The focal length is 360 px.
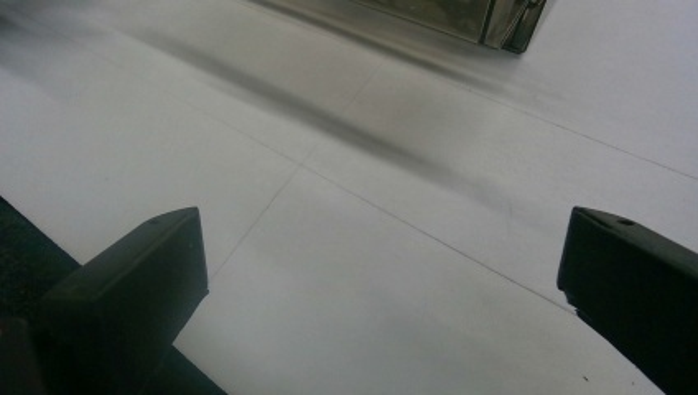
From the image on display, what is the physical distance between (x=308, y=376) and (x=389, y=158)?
0.116 meters

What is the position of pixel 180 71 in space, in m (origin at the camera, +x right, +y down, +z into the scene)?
(-0.116, -0.086, 0.245)

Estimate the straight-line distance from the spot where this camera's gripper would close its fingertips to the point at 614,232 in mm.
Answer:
60

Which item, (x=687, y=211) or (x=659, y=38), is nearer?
(x=687, y=211)

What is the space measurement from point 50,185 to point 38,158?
0.025 meters

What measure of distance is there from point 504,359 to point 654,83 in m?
0.181

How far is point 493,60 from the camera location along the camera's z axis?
0.728 feet

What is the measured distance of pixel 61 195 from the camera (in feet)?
0.689

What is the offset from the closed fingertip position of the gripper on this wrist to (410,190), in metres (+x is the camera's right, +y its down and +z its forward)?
(0.024, -0.010, 0.077)

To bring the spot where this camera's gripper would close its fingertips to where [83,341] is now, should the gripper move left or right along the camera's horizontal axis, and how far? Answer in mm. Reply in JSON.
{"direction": "left", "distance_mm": 47}

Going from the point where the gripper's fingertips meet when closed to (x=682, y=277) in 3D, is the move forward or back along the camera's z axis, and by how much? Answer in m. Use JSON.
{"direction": "back", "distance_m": 0.050}

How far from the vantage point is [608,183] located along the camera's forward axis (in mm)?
180

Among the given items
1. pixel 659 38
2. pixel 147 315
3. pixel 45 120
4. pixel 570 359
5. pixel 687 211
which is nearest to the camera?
pixel 147 315

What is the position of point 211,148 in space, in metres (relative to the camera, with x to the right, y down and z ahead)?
(-0.082, -0.029, 0.214)

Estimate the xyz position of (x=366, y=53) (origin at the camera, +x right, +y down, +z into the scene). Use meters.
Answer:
(0.012, -0.094, 0.235)

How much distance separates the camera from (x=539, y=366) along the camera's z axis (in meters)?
0.148

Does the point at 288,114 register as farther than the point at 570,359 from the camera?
Yes

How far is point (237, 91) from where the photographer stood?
0.761 ft

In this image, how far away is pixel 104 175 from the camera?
8.39 inches

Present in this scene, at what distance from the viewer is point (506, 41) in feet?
0.716

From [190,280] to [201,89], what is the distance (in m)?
0.192

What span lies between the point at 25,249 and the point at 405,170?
21.4 cm

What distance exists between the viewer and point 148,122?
0.228m

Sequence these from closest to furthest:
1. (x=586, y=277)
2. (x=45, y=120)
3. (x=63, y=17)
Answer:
(x=586, y=277), (x=45, y=120), (x=63, y=17)

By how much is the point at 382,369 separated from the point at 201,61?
0.225 m

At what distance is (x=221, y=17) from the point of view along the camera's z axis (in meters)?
0.266

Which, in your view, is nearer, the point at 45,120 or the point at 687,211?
the point at 687,211
